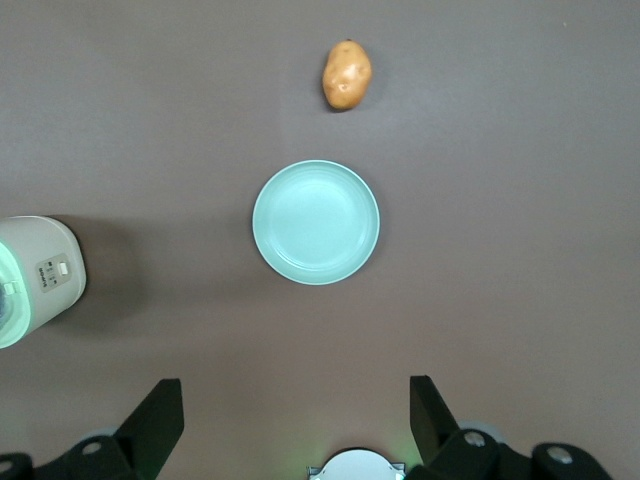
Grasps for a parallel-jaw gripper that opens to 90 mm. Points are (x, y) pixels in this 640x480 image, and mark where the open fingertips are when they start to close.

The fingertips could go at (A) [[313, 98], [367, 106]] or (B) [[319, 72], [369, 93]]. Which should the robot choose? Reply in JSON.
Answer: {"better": "B", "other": "slips"}

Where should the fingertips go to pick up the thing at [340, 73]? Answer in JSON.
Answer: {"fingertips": [[318, 68], [374, 87]]}

